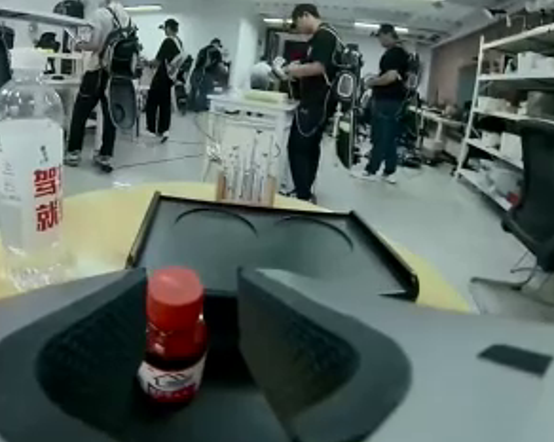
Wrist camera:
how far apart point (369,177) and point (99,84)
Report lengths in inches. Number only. 122.6
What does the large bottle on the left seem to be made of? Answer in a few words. Clear plastic
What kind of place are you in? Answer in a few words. An indoor workshop or lab
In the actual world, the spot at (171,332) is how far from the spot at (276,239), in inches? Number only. 6.3
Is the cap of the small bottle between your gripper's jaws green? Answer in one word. No
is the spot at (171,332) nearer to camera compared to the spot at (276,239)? Yep.
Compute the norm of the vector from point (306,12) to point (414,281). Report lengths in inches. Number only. 83.2
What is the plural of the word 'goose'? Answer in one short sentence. The plural of 'goose' is 'geese'.
